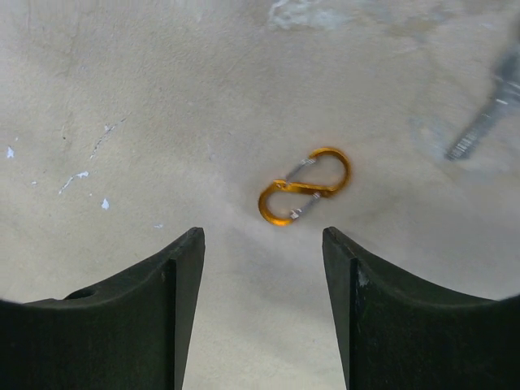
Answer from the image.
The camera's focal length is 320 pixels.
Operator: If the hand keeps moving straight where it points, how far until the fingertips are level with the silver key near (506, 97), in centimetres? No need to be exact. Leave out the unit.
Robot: 3
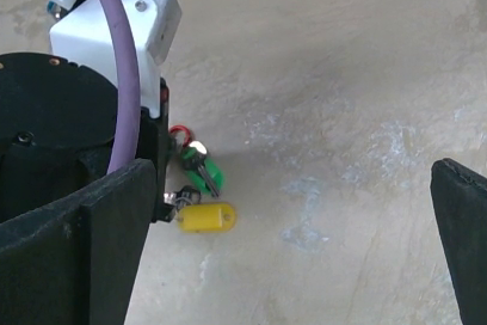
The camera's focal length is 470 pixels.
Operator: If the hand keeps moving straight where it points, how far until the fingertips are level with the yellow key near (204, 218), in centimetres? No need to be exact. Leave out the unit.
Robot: 9
